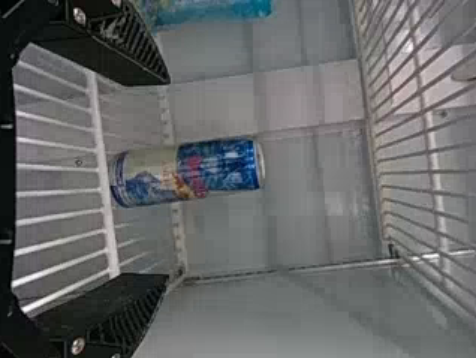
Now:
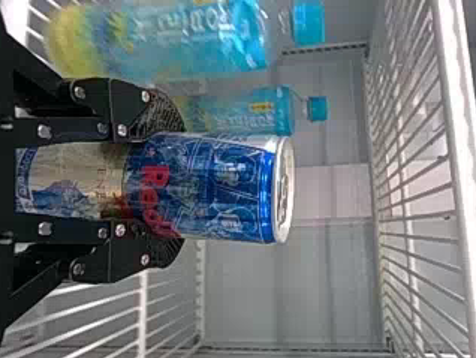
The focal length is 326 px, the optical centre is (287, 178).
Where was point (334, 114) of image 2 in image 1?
[313, 4]
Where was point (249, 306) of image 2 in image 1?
[235, 231]
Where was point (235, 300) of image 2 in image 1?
[219, 226]
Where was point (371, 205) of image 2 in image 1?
[364, 107]
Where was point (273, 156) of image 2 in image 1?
moved
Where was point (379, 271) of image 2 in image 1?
[376, 177]
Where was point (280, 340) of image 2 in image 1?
[273, 262]
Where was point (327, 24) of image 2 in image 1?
out of view
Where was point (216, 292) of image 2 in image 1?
[196, 220]
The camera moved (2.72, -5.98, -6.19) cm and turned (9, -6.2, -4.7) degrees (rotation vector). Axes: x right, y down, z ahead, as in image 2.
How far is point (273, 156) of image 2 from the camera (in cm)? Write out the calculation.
Same point in image 1: it moved, so can't triangulate
Depth ≈ 13.7 cm
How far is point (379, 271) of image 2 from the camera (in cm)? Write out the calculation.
Same point in image 1: (376, 177)
Lens distortion: small
With the camera's turn undone = (376, 177) rotated by (-9, 6.2, 4.7) degrees = (414, 239)
Shift in x = 414 − 379 = 35 px
Pixels from centre = 414 − 287 = 127 px
Depth = (focal length × move right − pixels from centre × move ahead) ÷ shift = (326 × 2.72 − 127 × (-6.19)) ÷ 35 = (886.72 − (-786.13)) ÷ 35 = 1672.85 ÷ 35 = 47.8 cm
